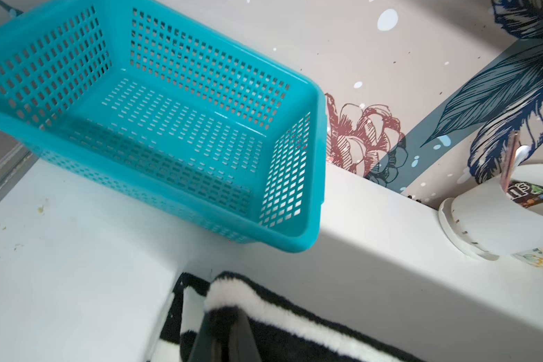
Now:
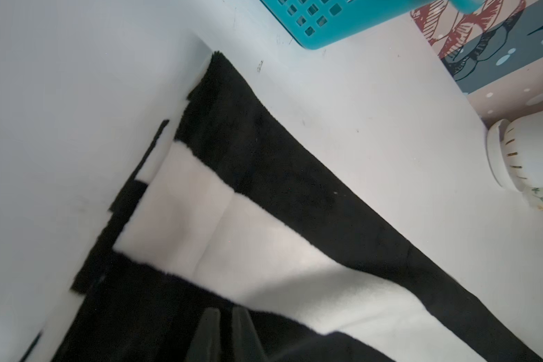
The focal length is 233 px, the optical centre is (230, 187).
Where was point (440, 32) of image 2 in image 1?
[357, 159]
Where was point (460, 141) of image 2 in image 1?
[410, 237]
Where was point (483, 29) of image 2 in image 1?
[386, 151]
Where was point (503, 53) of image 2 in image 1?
[411, 160]
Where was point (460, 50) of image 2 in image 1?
[379, 165]
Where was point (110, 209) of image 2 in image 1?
out of view
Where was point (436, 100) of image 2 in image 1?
[372, 214]
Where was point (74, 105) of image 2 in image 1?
out of view
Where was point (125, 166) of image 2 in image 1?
out of view
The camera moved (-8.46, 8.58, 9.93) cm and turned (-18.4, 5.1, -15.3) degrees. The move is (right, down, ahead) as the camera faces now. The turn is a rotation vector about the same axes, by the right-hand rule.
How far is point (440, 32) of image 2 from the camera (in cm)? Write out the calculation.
Match in image 1: (357, 159)
Lens distortion: small, but non-square pixels can throw off triangulation
Depth: about 35.2 cm
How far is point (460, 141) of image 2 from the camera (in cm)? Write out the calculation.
Match in image 1: (410, 237)
Lens distortion: small
With the camera's turn undone = (410, 237) rotated by (18.4, -5.1, 15.3) degrees = (364, 200)
Parallax in x = 364 - 460 = -96 px
Pixels from centre = 364 - 230 = 134 px
Depth = (focal length * move right - pixels from centre * move ahead) / parallax = (233 * (-8.46) - 134 * 9.93) / (-96) = (-1971.18 - 1330.62) / (-96) = -3301.8 / (-96) = 34.4 cm
